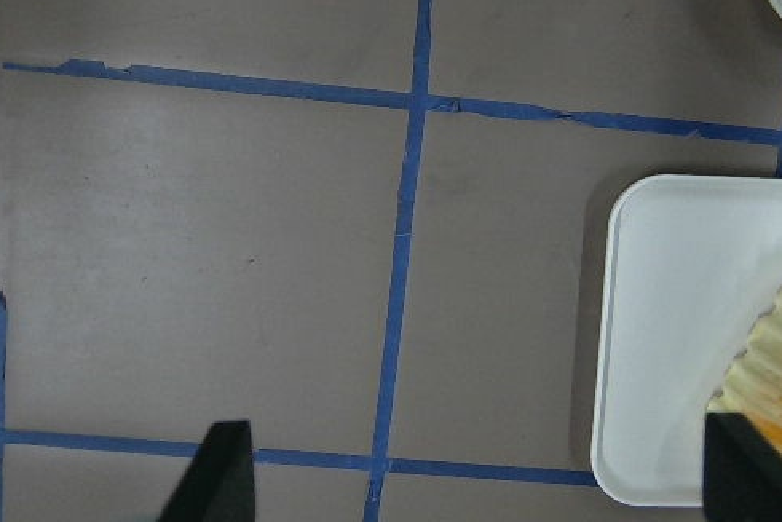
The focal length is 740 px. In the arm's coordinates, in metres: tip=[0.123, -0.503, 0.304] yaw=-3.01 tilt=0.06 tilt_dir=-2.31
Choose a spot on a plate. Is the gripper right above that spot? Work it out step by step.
Plate: pixel (704, 251)
Where the gripper would land: (414, 222)
Offset right in the image: about 0.187 m
Offset up in the image: about -0.026 m
Image right, in the arm's axes = (cos(yaw), sin(yaw)) = (cos(-3.01), sin(-3.01)) = (-0.991, -0.131)
Image up, in the arm's axes = (-sin(yaw), cos(yaw)) = (0.131, -0.991)
Move = offset right * image right + offset up * image up = 0.187 * (-0.991, -0.131) + (-0.026) * (0.131, -0.991) = (-0.189, 0.001) m
Goal = tip + move = (0.123, -0.503) + (-0.189, 0.001) = (-0.066, -0.502) m
Length of the move = sqrt((-0.189)^2 + 0.001^2) = 0.189 m
Lined up (within 0.02 m)? 0.189 >= 0.02, so no
